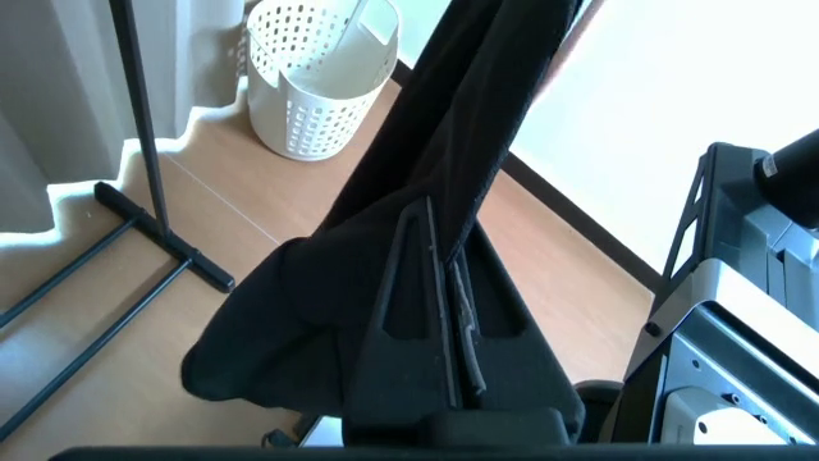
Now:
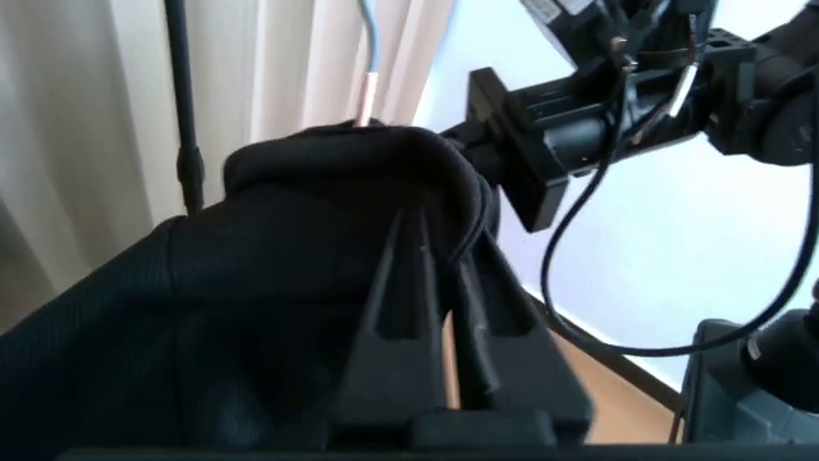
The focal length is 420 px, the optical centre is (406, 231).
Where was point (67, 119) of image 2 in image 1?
out of view
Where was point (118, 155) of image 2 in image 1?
out of view
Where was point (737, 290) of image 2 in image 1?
[697, 141]
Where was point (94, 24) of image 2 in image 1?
out of view
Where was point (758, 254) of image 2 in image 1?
[728, 104]
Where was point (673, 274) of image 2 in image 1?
[641, 123]
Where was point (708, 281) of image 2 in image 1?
[672, 131]
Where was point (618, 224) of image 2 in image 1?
[600, 65]
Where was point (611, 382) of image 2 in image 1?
[558, 226]
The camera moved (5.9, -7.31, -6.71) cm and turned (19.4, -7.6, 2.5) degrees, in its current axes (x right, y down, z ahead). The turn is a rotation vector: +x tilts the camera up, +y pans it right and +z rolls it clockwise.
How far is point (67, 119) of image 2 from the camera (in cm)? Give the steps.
Match in image 1: out of view, so can't triangulate
Depth by eye ≈ 61.1 cm
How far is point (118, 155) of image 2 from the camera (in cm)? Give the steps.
Match in image 1: out of view, so can't triangulate
Depth by eye ≈ 66.7 cm
